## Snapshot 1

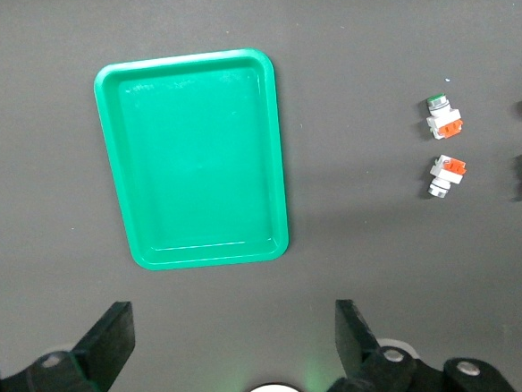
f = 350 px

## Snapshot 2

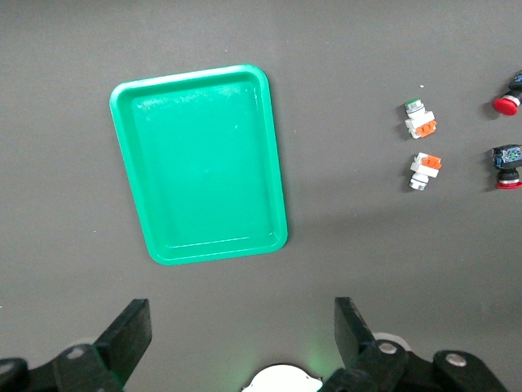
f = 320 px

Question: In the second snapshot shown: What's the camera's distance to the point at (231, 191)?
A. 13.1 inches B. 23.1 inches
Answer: B

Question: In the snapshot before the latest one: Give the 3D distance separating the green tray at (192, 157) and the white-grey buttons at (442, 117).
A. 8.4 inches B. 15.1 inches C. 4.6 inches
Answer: B

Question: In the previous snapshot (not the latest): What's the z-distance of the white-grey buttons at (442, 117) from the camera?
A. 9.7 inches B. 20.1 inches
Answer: B

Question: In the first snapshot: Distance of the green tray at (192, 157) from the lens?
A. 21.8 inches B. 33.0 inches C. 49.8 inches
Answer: A

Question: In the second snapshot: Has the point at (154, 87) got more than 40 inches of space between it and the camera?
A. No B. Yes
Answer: A

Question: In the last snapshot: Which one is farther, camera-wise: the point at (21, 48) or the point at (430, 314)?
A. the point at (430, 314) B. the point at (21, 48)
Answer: A

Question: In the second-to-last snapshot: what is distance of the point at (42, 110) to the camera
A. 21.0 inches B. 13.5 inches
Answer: A

